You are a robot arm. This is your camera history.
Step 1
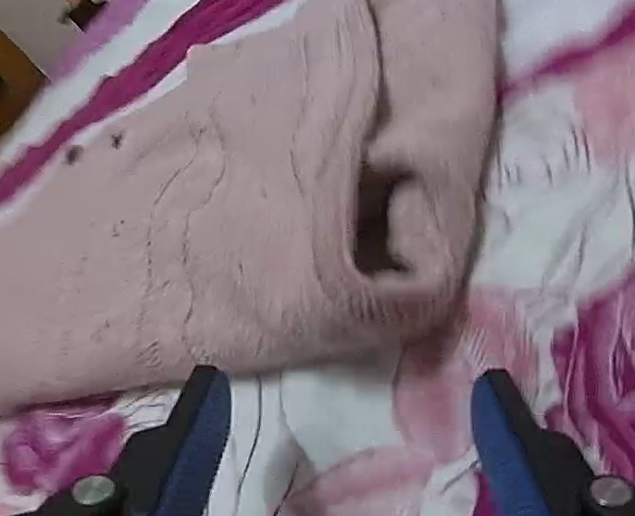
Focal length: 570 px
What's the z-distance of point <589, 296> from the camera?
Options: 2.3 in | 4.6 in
4.6 in
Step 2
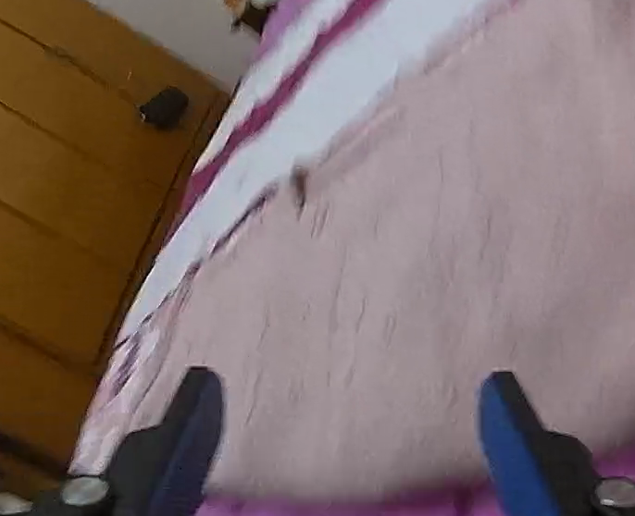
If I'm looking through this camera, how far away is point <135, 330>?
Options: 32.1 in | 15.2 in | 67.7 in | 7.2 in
32.1 in
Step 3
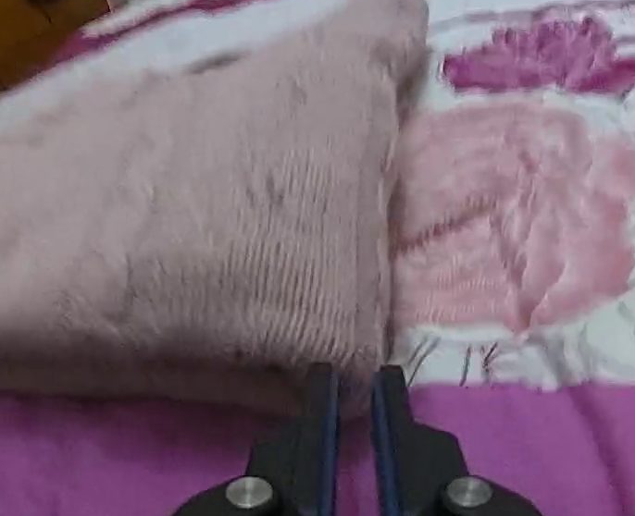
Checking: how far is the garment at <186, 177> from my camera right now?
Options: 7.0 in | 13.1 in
7.0 in
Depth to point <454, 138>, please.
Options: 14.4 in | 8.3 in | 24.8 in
8.3 in
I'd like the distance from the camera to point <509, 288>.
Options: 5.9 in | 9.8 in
5.9 in
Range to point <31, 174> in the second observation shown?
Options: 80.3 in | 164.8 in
80.3 in
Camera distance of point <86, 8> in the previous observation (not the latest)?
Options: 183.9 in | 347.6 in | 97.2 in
97.2 in
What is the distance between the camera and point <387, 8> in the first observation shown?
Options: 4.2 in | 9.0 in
9.0 in
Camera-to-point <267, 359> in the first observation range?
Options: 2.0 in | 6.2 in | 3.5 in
6.2 in
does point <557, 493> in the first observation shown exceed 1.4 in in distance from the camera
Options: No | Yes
Yes
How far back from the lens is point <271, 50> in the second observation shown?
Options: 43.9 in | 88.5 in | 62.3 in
43.9 in
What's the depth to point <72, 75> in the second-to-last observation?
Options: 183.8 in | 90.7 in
90.7 in
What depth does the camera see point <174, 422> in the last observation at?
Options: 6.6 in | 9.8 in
6.6 in
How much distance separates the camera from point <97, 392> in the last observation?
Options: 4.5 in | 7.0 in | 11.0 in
7.0 in
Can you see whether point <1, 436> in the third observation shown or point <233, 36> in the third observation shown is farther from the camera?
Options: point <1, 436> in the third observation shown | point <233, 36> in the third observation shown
point <233, 36> in the third observation shown
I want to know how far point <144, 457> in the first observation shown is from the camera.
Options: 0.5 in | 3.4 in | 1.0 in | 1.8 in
3.4 in
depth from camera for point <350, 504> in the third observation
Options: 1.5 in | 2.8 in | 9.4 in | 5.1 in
5.1 in
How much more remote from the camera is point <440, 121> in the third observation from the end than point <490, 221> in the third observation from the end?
0.9 in
